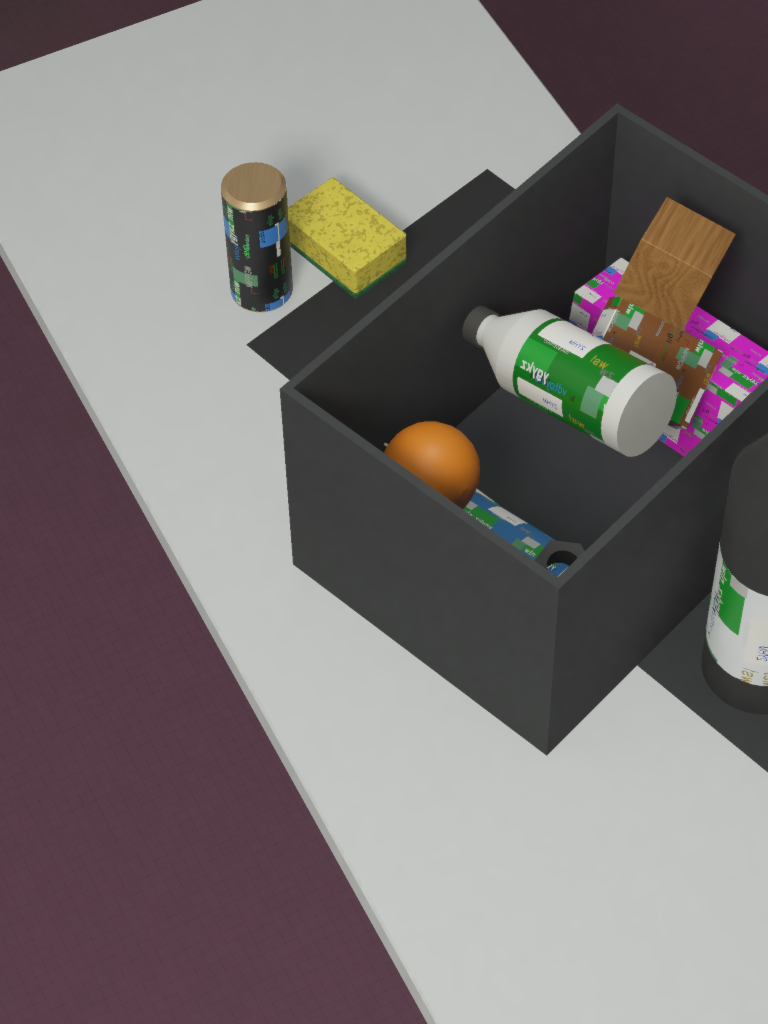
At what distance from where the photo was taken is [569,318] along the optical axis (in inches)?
80.72

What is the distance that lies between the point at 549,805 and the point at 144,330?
1.837ft

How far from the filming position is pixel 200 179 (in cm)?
224.5

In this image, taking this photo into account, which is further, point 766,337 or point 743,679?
point 766,337

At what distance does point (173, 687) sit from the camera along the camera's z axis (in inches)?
118.91

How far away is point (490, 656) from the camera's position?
185.6 centimetres

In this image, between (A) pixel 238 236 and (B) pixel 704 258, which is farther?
(A) pixel 238 236

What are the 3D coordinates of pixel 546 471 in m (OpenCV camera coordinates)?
(0.130, -0.032, 2.046)

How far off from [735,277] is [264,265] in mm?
387

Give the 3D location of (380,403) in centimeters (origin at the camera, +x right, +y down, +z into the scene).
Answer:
(-0.3, -8.3, 194.4)

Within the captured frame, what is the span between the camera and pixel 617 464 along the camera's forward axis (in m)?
2.049

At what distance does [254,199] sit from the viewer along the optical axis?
2048 millimetres

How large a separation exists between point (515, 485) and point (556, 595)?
323 mm

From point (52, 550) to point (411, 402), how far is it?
4.066 feet

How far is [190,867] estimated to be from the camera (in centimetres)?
288.0

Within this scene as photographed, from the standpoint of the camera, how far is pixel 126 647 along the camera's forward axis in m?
3.054

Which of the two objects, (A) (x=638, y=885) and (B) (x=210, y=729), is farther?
(B) (x=210, y=729)
